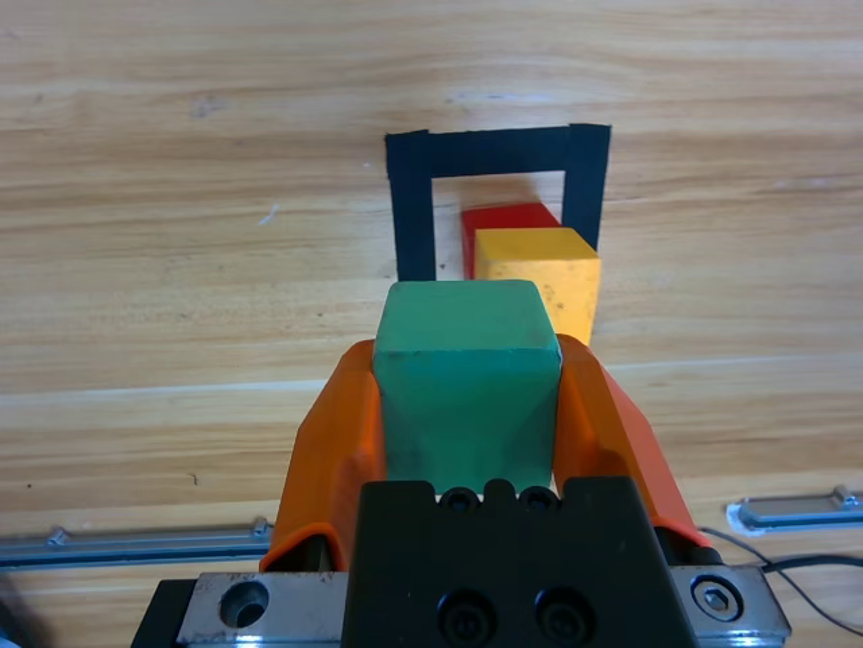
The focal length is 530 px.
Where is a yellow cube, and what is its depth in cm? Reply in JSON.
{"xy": [553, 257], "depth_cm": 18.7}
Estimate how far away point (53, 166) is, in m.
0.24
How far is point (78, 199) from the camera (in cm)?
24.7
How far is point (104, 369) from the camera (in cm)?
29.2
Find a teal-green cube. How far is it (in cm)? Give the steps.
Location: (465, 350)
Endpoints: (379, 386), (557, 386)
Size in the image = 557 - 379 = 178 px
Real size ~ 3.9 cm
Depth = focal length * real size / size in the image = 530 * 3.9 / 178 = 11.6 cm
